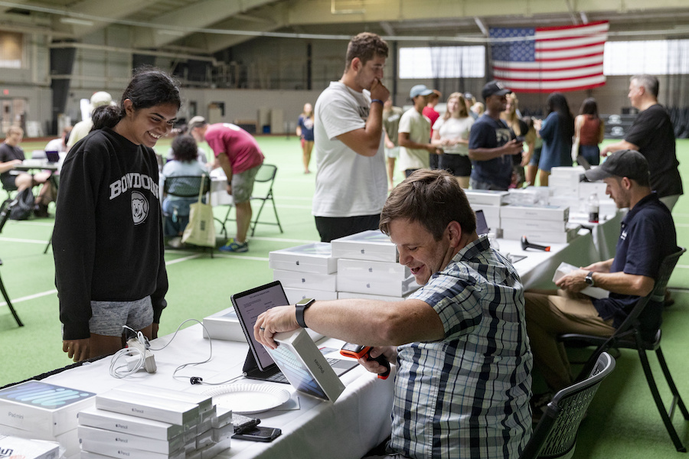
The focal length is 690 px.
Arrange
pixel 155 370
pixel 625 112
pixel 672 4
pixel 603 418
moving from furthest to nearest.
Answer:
pixel 625 112 → pixel 672 4 → pixel 603 418 → pixel 155 370

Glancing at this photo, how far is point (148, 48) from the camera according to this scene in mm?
31266

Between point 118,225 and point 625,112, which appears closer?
point 118,225

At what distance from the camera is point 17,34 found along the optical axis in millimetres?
25984

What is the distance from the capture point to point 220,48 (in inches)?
1325

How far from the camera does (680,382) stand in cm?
382

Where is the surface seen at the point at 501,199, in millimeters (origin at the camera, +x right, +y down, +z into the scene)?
(1065, -206, 4723)

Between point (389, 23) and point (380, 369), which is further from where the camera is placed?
point (389, 23)

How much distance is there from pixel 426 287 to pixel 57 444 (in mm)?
851

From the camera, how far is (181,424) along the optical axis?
140cm

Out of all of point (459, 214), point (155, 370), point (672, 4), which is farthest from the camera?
point (672, 4)

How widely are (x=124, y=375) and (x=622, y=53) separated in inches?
1291

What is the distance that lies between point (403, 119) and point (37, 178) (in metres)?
5.14

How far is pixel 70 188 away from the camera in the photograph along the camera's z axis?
217 cm

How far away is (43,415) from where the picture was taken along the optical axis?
1507 mm

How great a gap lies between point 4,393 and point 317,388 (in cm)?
75

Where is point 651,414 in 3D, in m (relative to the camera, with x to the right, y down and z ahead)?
(1.53, 0.92, 3.46)

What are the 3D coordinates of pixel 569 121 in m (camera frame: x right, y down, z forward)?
(2.76, -1.32, 8.49)

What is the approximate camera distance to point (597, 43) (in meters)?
22.4

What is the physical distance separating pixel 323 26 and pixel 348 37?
5.01 meters

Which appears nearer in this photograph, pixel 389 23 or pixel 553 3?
pixel 553 3

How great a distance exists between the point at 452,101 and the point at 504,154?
8.62 feet

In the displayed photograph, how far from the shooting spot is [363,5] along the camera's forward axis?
28.6 metres
